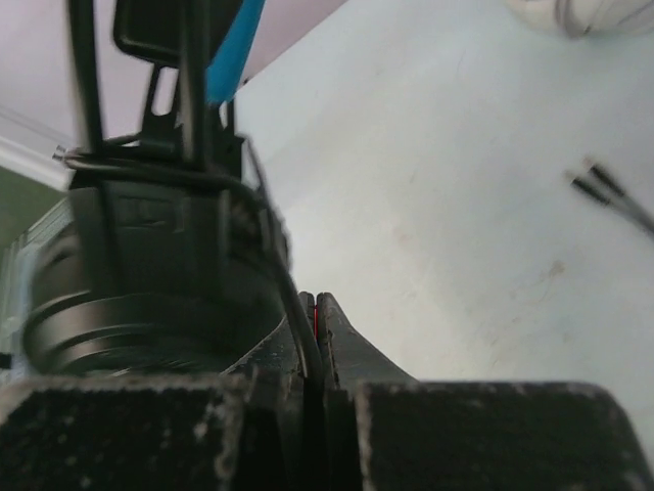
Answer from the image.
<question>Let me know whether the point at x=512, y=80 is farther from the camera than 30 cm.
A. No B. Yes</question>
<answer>B. Yes</answer>
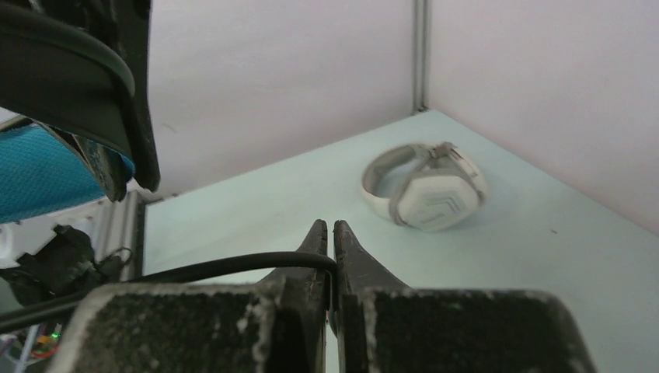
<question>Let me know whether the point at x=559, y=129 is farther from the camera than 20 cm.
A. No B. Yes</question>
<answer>B. Yes</answer>
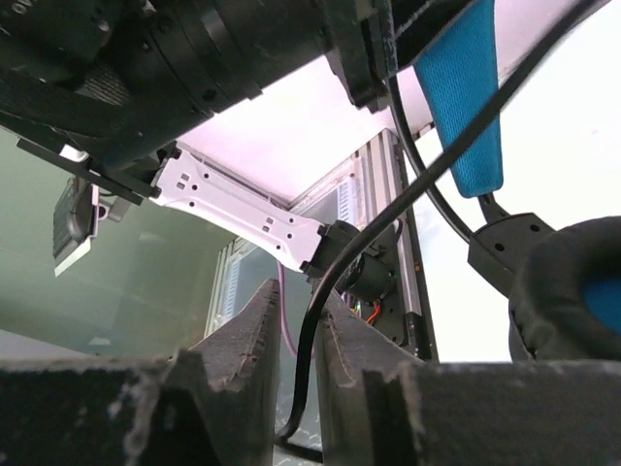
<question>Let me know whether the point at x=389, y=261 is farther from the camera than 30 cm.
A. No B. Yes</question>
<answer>B. Yes</answer>
